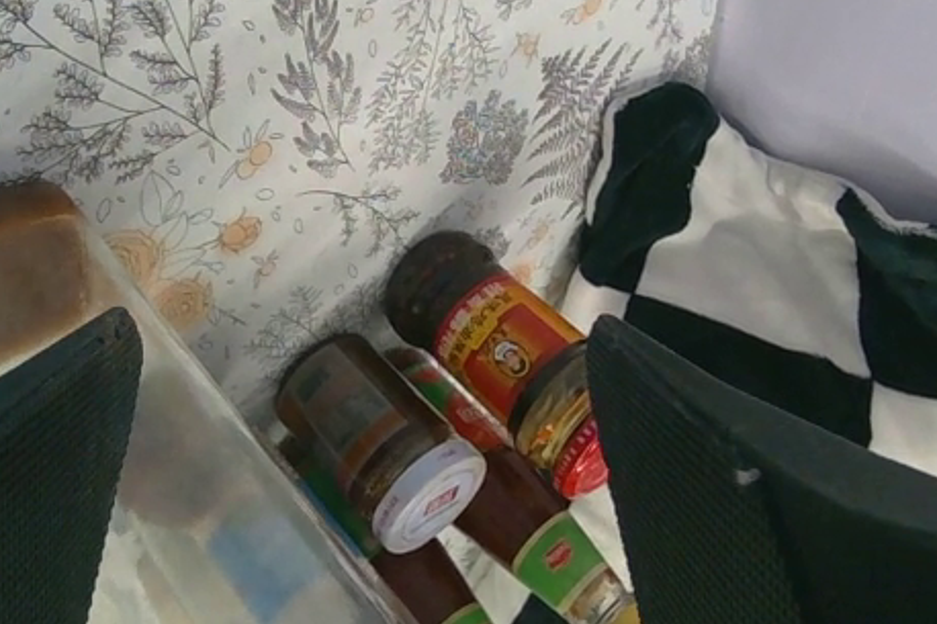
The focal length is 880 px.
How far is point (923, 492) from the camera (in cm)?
7.7
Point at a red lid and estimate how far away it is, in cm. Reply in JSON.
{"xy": [582, 473], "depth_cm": 38.9}
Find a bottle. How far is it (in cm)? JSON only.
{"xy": [461, 309], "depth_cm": 42.7}
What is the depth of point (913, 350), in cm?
55.3
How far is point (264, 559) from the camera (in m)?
0.197
